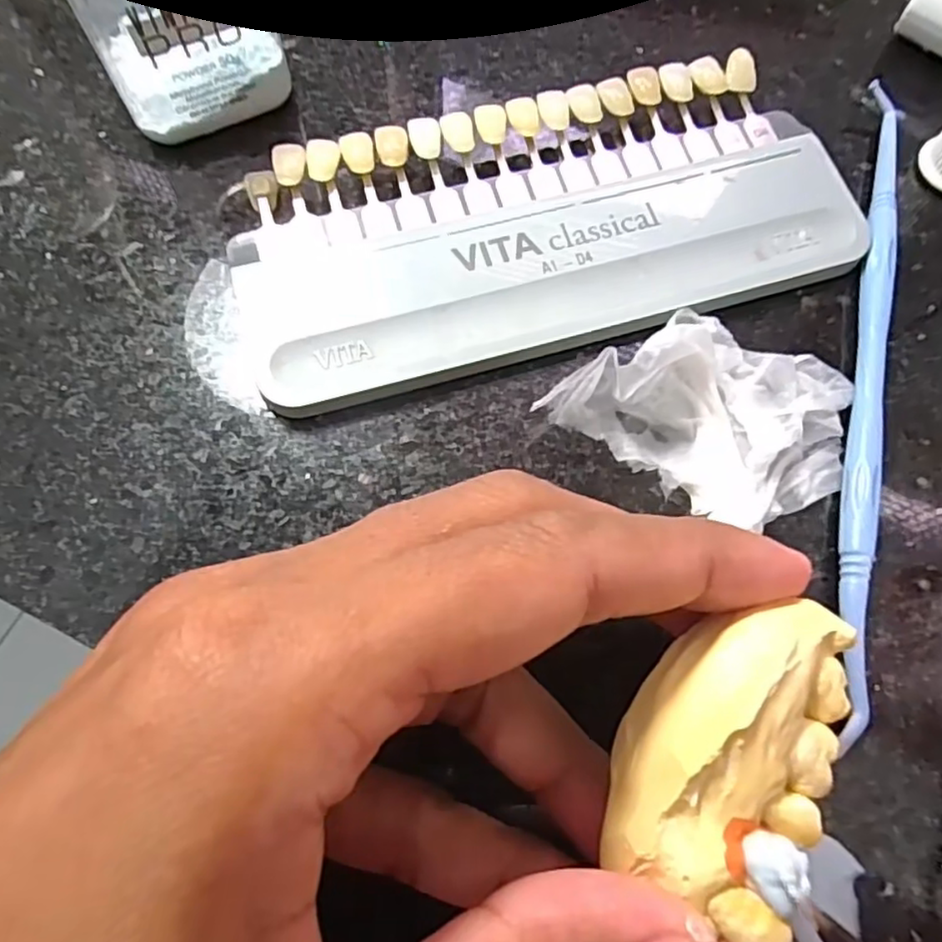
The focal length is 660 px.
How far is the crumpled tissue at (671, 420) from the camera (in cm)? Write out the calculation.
Edge pixels: (606, 349), (833, 493)
True size ≈ 5.7 cm
Size in pixels = √((833 - 606)² + (493 - 349)²) = 269 px
Depth = focal length × true size / size in pixels = 660 × 5.7 / 269 = 14.0 cm
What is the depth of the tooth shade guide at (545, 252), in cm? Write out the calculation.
Edge pixels: (236, 297), (822, 151)
True size ≈ 14.5 cm
Size in pixels = √((822 - 236)² + (297 - 151)²) = 604 px
Depth = focal length × true size / size in pixels = 660 × 14.5 / 604 = 15.8 cm
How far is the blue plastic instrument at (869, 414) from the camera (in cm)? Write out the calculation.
Edge pixels: (886, 95), (844, 755)
True size ≈ 14.9 cm
Size in pixels = √((886 - 844)² + (755 - 95)²) = 661 px
Depth = focal length × true size / size in pixels = 660 × 14.9 / 661 = 14.9 cm
